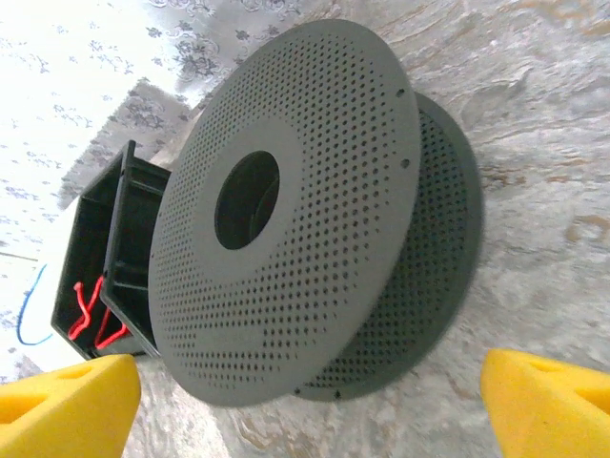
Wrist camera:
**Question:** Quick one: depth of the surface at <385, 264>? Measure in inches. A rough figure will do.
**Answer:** ~5 inches.

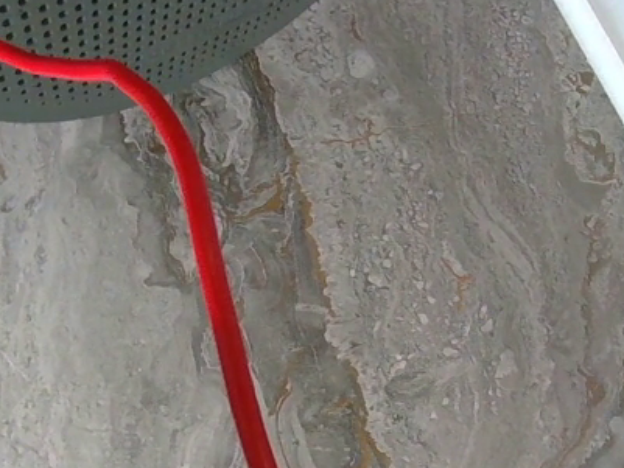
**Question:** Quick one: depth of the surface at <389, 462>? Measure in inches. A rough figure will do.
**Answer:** ~9 inches.

